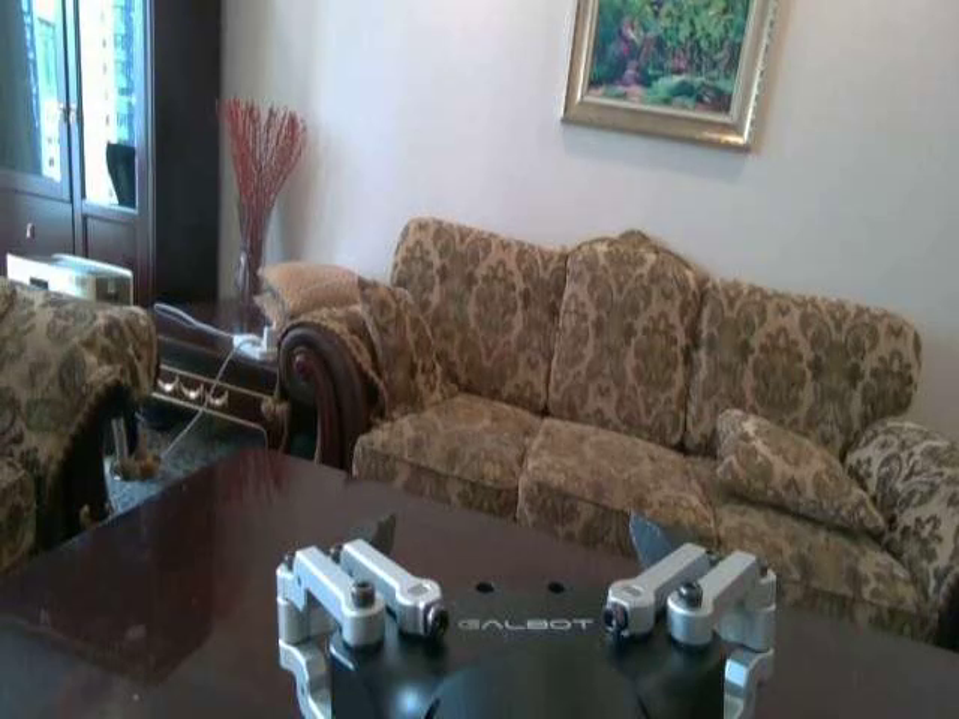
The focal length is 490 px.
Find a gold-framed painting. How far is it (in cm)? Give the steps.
Location: (675, 68)
Edge pixels: (573, 45), (762, 75)
Span in pixels = √((762 − 573)² + (75 − 45)²) = 191 px
Real span ≈ 78.7 cm
Distance = focal length × real span / span in pixels = 490 × 78.7 / 191 = 201.9 cm
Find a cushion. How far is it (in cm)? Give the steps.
Location: (631, 300)
Edge pixels: (558, 327), (691, 344)
Span in pixels = √((691 − 558)² + (344 − 327)²) = 134 px
Real span ≈ 52.0 cm
Distance = focal length × real span / span in pixels = 490 × 52.0 / 134 = 190.1 cm
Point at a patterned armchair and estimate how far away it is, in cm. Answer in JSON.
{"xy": [78, 360], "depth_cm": 115.4}
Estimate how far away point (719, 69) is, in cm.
202.8
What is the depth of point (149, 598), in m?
0.70
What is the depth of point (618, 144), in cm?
218.7
